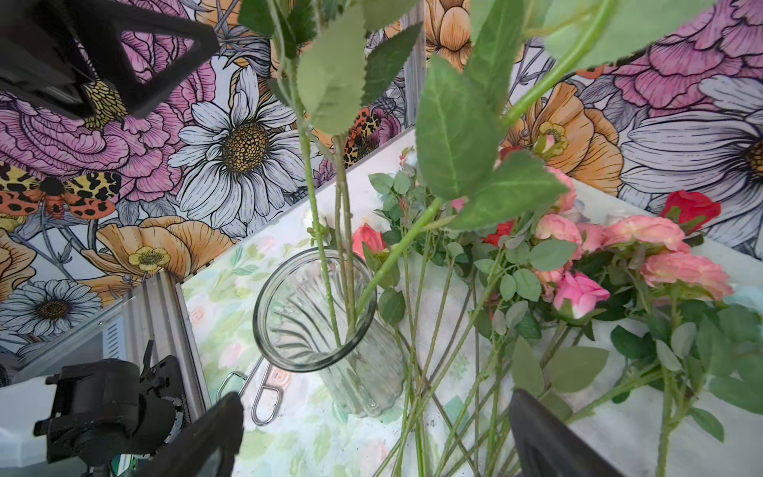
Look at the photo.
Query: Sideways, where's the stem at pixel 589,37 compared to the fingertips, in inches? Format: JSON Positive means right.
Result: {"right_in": 2.5}
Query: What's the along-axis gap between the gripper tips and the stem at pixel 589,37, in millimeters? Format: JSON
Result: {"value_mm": 36}
